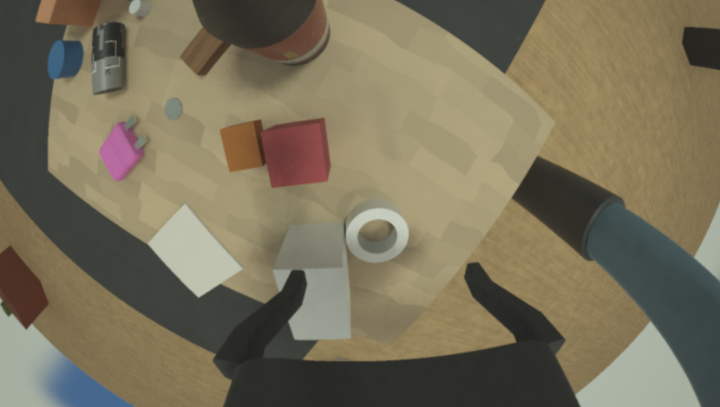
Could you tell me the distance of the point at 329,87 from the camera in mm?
183

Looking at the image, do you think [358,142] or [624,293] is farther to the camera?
[624,293]

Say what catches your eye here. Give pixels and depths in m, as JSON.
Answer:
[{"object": "bottle", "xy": [268, 24], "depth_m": 0.077}, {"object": "coin", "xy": [173, 108], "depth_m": 0.177}, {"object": "cube", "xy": [297, 152], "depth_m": 0.164}, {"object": "tile", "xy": [193, 252], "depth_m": 0.230}, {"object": "block", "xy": [323, 279], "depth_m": 0.172}]

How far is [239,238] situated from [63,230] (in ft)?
1.065

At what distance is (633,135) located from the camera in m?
0.833

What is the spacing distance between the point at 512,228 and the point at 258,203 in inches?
41.85

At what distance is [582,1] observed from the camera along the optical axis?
60.2 cm

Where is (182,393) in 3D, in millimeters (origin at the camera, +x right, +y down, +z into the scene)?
(-1554, 1667, 1571)

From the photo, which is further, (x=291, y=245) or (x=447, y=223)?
(x=447, y=223)

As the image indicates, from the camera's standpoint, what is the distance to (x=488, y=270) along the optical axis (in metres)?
1.075

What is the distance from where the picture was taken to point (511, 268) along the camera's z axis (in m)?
1.081

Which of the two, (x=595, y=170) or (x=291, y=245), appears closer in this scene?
(x=291, y=245)

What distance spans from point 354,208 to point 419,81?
11.3 cm

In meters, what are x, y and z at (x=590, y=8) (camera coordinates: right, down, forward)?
(0.967, -0.821, 0.609)

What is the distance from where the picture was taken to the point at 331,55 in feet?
0.569

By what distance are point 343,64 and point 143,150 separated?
19.7 centimetres

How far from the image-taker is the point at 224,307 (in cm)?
26.6

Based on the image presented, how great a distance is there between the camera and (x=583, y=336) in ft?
4.850
